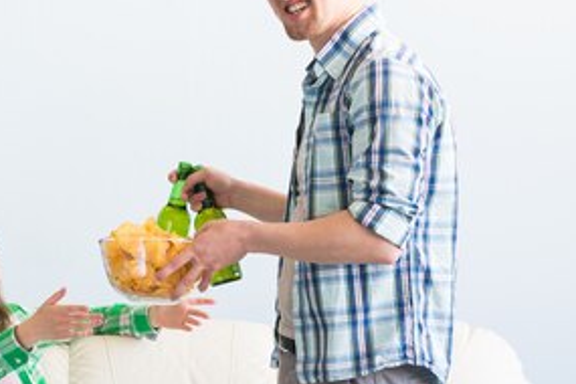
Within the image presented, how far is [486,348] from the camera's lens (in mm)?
2982

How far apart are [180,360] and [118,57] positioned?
32.7 inches

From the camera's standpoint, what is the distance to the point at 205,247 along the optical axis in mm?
1918

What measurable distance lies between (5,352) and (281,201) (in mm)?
536

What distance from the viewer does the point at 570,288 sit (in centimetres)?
350

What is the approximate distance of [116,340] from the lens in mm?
2864

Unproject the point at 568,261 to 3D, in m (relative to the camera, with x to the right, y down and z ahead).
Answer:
(0.72, 0.18, 3.49)

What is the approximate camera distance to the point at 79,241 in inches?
130

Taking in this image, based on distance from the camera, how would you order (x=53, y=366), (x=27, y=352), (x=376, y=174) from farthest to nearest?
(x=53, y=366) > (x=27, y=352) > (x=376, y=174)

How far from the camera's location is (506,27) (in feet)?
11.3

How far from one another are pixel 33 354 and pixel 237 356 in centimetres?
46

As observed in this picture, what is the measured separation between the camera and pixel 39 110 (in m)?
3.27

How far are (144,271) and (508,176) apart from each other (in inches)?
64.6

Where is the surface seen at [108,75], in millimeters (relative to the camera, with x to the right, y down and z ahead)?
(-440, -284, 3290)

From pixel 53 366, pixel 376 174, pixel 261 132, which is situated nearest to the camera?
pixel 376 174

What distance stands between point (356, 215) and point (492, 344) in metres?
1.24

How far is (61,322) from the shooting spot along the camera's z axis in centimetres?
209

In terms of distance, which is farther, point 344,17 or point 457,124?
point 457,124

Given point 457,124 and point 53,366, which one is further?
point 457,124

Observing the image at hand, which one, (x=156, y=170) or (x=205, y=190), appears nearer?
(x=205, y=190)

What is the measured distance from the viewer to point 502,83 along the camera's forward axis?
344cm

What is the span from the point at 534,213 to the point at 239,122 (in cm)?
79

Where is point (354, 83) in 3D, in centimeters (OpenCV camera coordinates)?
(9, -15, 191)
